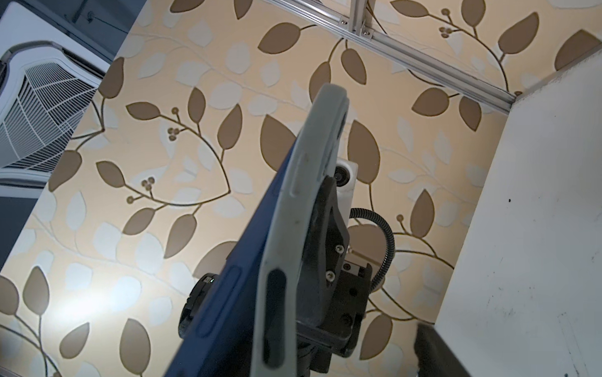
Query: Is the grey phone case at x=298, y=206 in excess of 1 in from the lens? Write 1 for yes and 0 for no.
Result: 1
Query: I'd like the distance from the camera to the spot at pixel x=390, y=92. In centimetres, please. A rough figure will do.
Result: About 67 cm
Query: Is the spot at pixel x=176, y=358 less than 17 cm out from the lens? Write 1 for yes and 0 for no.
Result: 1
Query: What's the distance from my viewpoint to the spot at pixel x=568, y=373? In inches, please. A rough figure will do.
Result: About 10 in
